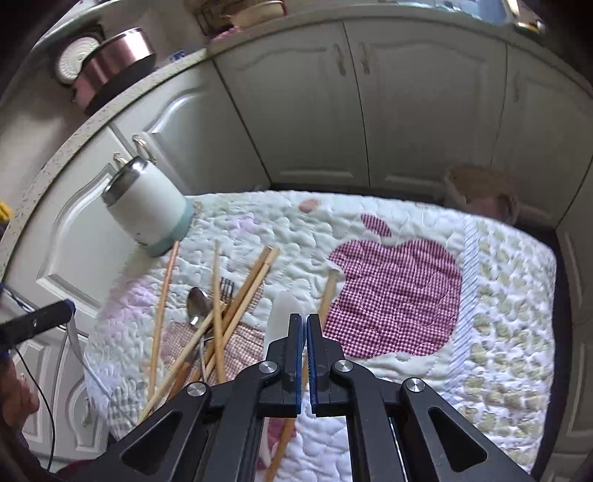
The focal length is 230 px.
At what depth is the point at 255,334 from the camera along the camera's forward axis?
0.20m

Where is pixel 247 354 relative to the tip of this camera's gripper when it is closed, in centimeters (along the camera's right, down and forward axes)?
(-4.6, 4.4, 5.8)

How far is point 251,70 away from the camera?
0.54 metres

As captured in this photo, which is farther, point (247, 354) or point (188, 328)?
point (188, 328)

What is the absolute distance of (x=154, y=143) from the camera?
0.47 m

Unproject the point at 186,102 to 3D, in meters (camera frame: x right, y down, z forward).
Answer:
(-0.341, -0.490, 0.507)

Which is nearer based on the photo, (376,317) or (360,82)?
(376,317)

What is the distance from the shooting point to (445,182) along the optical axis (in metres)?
0.54

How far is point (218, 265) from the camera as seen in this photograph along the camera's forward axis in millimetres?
247

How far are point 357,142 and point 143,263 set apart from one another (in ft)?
2.41

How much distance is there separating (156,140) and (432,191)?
0.93 metres

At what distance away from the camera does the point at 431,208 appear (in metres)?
0.21

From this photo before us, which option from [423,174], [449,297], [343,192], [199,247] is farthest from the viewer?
[343,192]

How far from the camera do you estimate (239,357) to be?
0.612 feet

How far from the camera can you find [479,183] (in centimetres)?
55.2

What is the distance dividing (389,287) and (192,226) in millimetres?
275

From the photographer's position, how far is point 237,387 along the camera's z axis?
66 mm

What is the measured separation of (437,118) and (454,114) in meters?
0.06

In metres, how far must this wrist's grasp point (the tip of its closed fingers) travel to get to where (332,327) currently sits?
0.06

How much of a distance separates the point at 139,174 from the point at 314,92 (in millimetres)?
608

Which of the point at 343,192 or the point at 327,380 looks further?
the point at 343,192

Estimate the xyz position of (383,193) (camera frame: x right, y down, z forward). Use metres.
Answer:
(0.347, -0.283, 0.861)

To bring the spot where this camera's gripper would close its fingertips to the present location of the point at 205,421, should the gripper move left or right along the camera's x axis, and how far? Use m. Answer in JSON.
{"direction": "left", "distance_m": 0.031}

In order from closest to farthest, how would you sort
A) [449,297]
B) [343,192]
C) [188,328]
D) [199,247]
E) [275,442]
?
[275,442] < [449,297] < [188,328] < [199,247] < [343,192]

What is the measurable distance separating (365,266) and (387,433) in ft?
0.54

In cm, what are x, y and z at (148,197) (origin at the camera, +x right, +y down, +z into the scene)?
(-19.1, -8.4, 23.9)

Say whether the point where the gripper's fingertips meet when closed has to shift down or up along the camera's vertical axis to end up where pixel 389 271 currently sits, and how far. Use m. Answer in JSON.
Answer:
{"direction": "up", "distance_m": 0.029}
